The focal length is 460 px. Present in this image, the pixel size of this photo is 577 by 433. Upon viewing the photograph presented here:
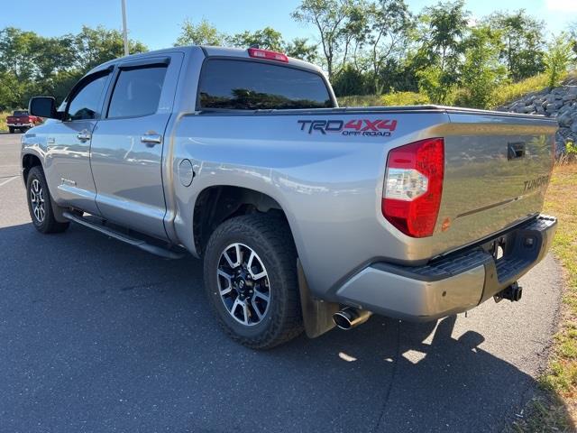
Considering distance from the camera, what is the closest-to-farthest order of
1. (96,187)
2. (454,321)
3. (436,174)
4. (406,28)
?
(436,174), (454,321), (96,187), (406,28)

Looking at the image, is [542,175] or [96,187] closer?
[542,175]

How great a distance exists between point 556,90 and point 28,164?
16794mm

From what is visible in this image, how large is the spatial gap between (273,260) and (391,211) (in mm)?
875

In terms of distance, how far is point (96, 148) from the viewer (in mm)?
4203

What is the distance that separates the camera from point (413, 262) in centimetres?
225

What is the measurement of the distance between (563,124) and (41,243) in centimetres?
1487

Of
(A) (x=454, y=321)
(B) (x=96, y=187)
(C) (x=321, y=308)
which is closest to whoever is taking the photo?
(C) (x=321, y=308)

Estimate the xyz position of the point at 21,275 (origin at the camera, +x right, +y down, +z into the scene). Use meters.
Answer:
(-2.57, 0.57, 4.40)

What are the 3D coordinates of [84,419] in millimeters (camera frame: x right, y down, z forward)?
(-1076, 1071, 2412)

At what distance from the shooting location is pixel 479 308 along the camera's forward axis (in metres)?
3.77

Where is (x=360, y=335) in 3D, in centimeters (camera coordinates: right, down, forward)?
(52, 86, 334)

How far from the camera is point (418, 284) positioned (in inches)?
85.4

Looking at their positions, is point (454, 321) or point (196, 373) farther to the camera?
point (454, 321)

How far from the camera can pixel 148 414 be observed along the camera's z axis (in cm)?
246

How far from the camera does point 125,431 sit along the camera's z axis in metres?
2.33

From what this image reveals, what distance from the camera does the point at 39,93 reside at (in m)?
62.1

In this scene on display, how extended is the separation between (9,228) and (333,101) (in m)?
4.58

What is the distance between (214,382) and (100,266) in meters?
2.47

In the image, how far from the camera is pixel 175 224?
3.53 meters

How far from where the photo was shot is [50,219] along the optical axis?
18.2 ft

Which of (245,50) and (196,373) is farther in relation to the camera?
(245,50)

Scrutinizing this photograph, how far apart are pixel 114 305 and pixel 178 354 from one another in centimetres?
102
